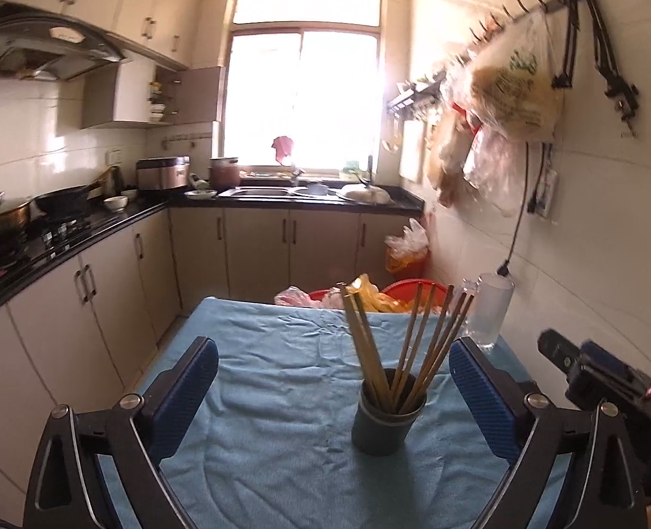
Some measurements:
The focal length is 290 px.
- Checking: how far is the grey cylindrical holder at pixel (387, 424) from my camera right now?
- 0.29 metres.
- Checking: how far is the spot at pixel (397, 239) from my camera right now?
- 1.41 metres.
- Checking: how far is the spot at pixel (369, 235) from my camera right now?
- 1.56 metres.
